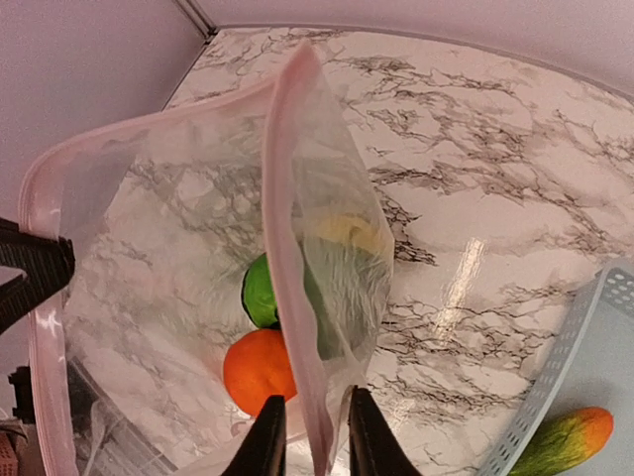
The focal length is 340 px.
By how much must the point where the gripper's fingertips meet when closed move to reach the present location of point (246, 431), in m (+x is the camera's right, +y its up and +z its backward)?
(-0.075, -0.179, -0.259)

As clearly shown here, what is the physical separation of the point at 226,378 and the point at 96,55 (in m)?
0.602

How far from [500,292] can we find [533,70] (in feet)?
1.018

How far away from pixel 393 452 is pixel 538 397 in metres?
0.257

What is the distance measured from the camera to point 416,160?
15.13 inches

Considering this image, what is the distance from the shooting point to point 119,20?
1.622 feet

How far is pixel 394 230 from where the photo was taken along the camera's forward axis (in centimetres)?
36.8

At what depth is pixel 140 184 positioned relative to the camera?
0.552 meters

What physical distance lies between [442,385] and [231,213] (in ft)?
1.133

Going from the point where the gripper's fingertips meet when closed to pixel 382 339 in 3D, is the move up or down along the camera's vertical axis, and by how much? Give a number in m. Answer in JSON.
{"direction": "down", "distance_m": 0.056}

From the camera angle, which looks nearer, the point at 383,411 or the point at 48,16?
the point at 383,411

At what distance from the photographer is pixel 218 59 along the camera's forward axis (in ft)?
1.934

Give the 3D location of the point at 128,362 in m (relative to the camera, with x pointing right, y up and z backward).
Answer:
(-0.271, -0.191, -0.441)

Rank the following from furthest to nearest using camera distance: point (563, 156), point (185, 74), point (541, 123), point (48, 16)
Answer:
point (185, 74), point (48, 16), point (541, 123), point (563, 156)

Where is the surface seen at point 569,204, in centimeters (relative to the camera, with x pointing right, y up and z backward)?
(29.0, 3.4, -30.4)

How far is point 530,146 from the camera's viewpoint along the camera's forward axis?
33.9 centimetres

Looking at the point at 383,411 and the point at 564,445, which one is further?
the point at 383,411

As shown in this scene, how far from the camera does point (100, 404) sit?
0.437 meters

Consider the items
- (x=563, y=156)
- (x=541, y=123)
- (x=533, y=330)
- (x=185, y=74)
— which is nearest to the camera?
(x=533, y=330)

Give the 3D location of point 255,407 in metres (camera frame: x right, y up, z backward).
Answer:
(-0.042, -0.134, -0.242)

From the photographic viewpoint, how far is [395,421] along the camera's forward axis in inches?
11.95

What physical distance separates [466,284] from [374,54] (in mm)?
354

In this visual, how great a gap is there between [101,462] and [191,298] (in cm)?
34.3

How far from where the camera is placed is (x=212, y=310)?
16.48 inches

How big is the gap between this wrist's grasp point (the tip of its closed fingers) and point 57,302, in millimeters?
98

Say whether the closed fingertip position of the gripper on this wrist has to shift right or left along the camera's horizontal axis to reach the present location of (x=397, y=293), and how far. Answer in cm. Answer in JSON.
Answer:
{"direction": "right", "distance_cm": 9.2}

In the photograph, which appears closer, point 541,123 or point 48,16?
point 541,123
